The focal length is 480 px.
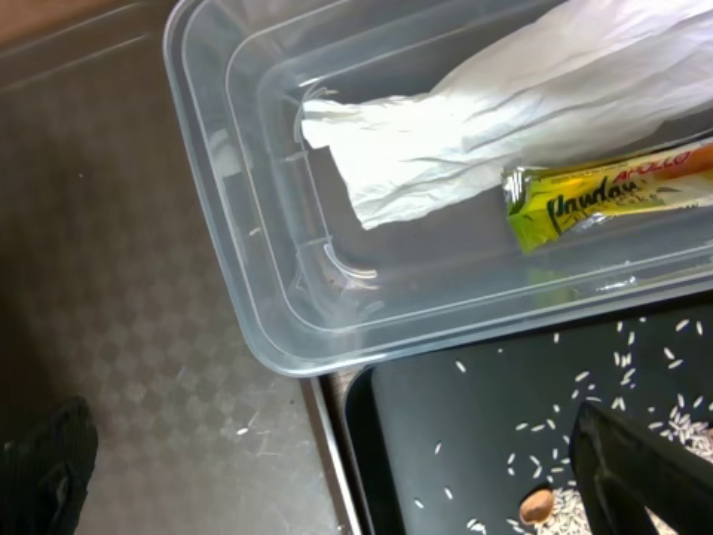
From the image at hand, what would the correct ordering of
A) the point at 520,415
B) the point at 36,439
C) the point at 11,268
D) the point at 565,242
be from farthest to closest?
the point at 11,268
the point at 520,415
the point at 565,242
the point at 36,439

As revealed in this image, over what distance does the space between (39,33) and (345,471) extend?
11.96 inches

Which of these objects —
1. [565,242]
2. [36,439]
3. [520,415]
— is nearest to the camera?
[36,439]

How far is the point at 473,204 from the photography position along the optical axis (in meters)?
0.244

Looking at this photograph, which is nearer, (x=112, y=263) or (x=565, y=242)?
(x=565, y=242)

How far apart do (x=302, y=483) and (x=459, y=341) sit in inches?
6.54

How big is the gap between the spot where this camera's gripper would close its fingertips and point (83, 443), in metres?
0.047

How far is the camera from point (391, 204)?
9.50 inches

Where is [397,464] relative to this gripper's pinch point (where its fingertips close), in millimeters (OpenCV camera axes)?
(28, 75, 175)

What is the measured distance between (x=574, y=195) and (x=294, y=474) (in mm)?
207

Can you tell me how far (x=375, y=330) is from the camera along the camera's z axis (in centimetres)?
17.6

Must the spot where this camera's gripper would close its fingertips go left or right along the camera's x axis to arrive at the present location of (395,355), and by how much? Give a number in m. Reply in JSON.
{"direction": "right", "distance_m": 0.019}

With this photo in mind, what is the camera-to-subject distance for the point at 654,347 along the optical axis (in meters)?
0.248

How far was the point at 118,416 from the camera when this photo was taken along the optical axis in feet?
0.927

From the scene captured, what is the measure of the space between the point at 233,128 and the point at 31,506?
0.461 ft

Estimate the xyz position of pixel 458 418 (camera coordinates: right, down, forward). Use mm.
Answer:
(54, 81, 262)

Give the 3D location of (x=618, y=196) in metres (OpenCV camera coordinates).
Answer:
(0.113, -0.031, 0.215)

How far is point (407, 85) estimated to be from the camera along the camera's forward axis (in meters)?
0.245

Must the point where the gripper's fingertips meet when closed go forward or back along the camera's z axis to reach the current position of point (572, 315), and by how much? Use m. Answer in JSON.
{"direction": "forward", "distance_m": 0.059}

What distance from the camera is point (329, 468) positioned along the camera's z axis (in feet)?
0.886

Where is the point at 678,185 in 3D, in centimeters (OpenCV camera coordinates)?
(13.7, -3.5, 21.2)

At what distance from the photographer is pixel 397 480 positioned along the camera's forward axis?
0.271 meters

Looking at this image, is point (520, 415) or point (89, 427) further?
point (520, 415)

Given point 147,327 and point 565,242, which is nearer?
point 565,242

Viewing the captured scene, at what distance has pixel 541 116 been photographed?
22.2cm

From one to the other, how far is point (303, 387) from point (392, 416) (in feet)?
0.169

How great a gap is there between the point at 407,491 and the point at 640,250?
17.3 centimetres
